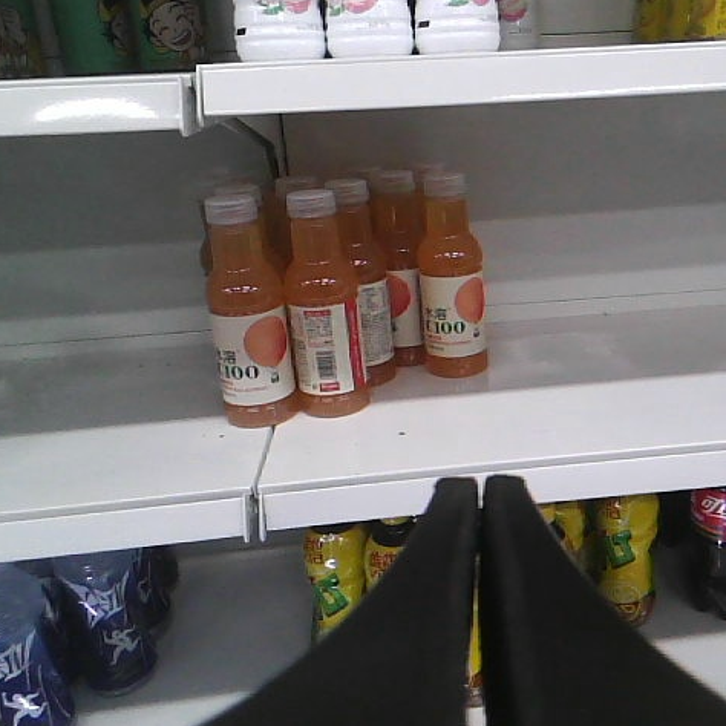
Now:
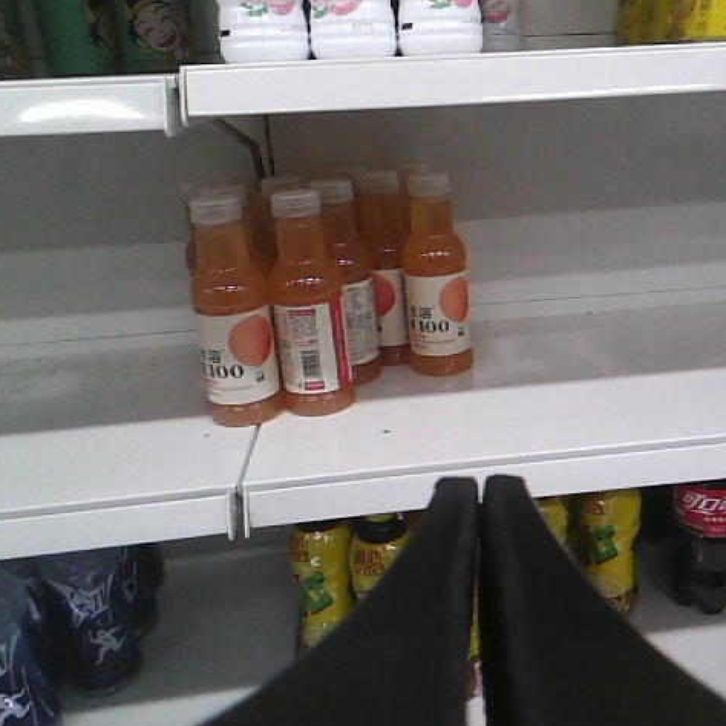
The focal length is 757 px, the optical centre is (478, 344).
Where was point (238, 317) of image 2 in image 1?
[253, 318]
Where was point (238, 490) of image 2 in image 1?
[253, 492]
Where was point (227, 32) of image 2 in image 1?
[243, 31]
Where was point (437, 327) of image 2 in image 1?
[452, 327]
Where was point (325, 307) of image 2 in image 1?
[340, 307]
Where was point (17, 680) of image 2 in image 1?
[33, 680]
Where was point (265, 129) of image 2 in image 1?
[280, 128]
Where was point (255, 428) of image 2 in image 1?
[270, 429]
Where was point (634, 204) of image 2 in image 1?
[652, 204]
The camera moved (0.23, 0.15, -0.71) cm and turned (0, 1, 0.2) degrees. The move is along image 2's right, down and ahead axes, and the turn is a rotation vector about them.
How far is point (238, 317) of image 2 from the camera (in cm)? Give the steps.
Same point in image 1: (253, 318)
Lens distortion: small
Without the rotation = (253, 318) rotated by (0, -1, -0.2) degrees = (238, 319)
Disparity in y = 319 - 317 = 2 px, too small to triangulate
Depth ≈ 64.1 cm
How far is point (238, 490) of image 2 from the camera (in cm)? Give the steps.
Same point in image 1: (253, 492)
Lens distortion: small
Without the rotation = (253, 492) rotated by (0, -1, -0.2) degrees = (239, 494)
Disparity in y = 494 - 490 = 4 px, too small to triangulate
Depth ≈ 58.1 cm
